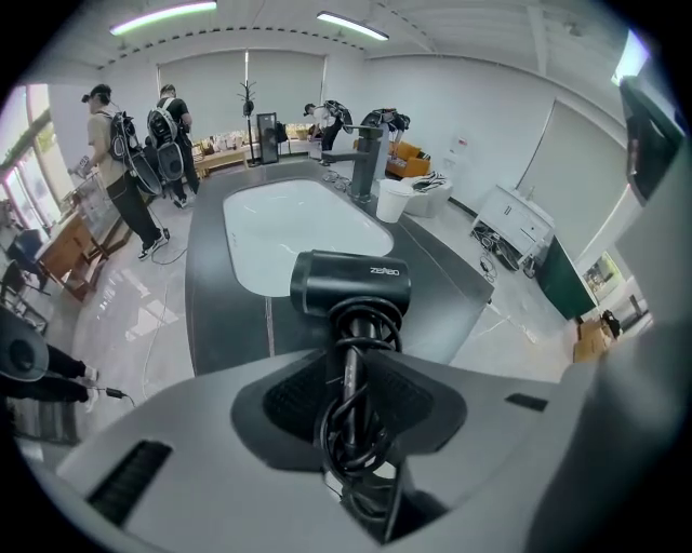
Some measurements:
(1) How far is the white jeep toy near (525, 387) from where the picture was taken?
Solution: white jeep toy not found
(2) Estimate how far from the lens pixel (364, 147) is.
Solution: around 316 mm
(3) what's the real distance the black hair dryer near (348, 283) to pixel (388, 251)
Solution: around 171 mm
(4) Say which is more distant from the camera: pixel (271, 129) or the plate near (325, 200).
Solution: can't see any plate
